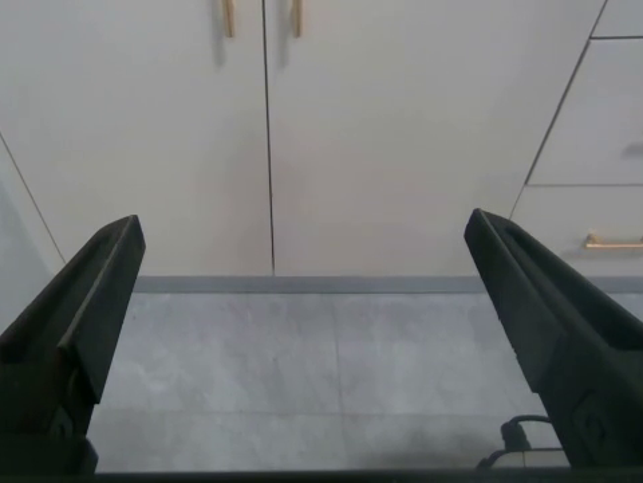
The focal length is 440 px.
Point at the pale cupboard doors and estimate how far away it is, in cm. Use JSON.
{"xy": [383, 121], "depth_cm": 63.3}
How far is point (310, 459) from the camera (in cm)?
73.6
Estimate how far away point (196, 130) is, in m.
0.649
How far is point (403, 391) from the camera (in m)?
0.818
